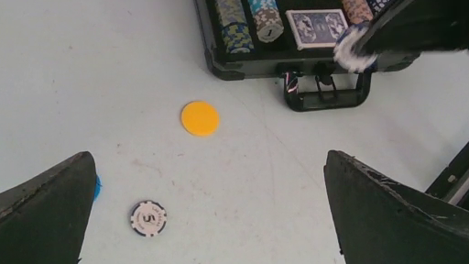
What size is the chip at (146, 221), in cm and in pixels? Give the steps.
Actual span ≈ 3.9 cm
Edges: (142, 235), (154, 201)
Apparent span = √((154 - 142)² + (235 - 201)²) = 36 px
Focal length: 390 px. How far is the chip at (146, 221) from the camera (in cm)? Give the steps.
Distance from the camera = focal length × actual span / apparent span = 390 × 3.9 / 36 = 42.2 cm
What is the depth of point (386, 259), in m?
0.097
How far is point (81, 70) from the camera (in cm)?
52.0
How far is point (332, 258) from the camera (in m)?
0.473
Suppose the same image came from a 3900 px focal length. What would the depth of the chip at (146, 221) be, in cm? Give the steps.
Distance from the camera = focal length × actual span / apparent span = 3900 × 3.9 / 36 = 422.5 cm
